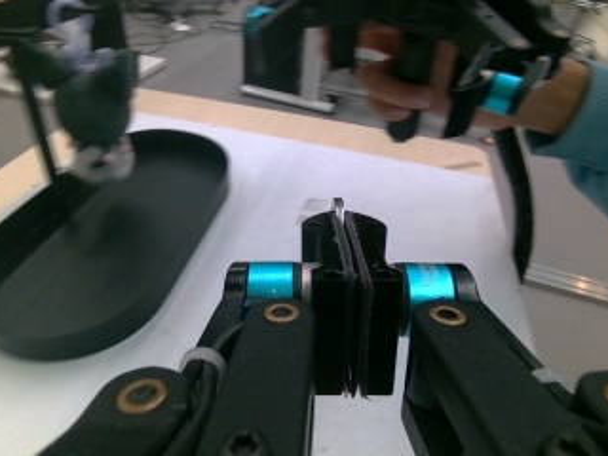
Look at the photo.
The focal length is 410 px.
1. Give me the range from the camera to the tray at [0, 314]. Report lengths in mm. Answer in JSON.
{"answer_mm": 312}
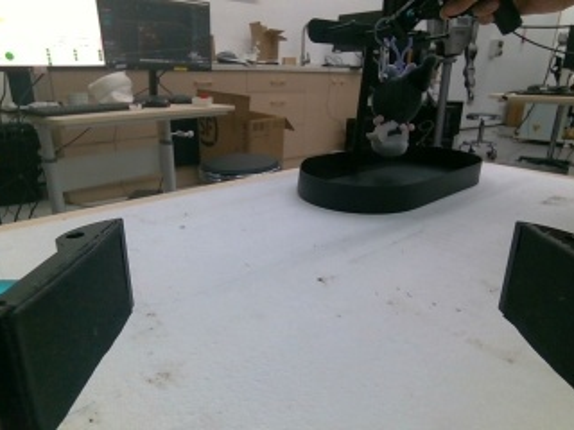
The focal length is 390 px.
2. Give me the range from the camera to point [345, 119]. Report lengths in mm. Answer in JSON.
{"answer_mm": 3490}
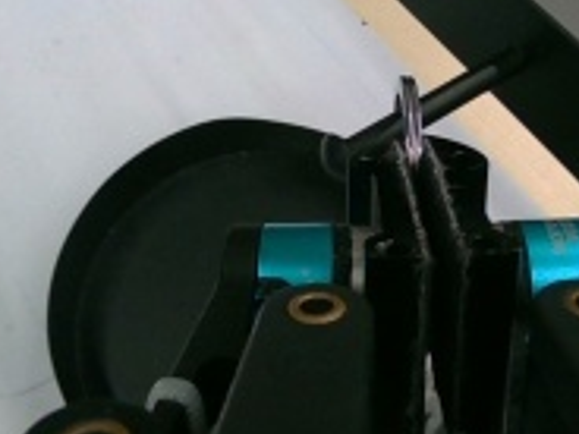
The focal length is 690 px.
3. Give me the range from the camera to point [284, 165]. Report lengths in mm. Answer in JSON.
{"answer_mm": 312}
